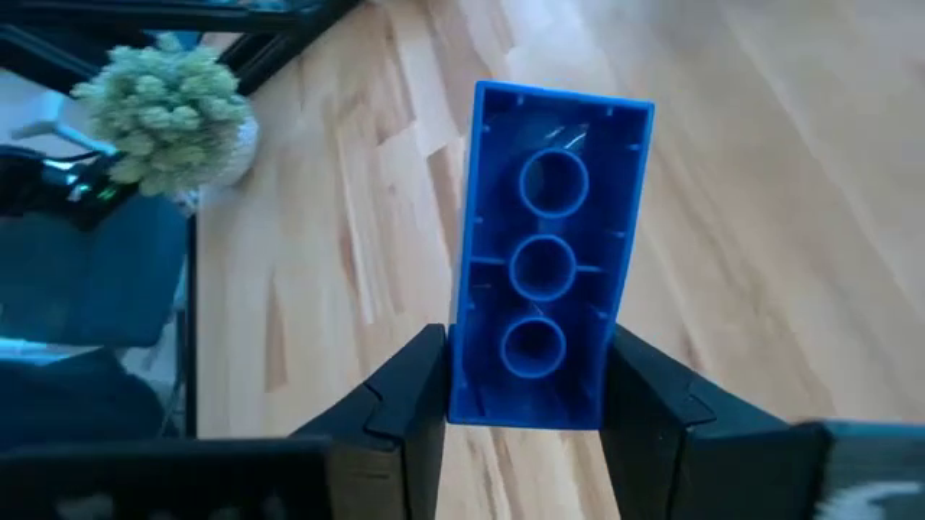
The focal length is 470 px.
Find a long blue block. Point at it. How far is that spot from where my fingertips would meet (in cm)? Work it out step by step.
Where the fingertips would meet: at (517, 342), depth ≈ 10.9 cm
Long blue block: at (560, 142), depth ≈ 9.0 cm
Ahead = object depth − fingertip depth = 9.0 − 10.9 = -1.9 cm
Right of the fingertips ≈ 0.6 cm
Down from the fingertips ≈ -4.1 cm
Total distance = √(ahead² + right² + down²) = √((-1.9)² + 0.6² + (-4.1)²) = 4.6 cm
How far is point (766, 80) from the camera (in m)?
0.260
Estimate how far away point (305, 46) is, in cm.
50.8
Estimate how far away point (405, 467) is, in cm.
6.3
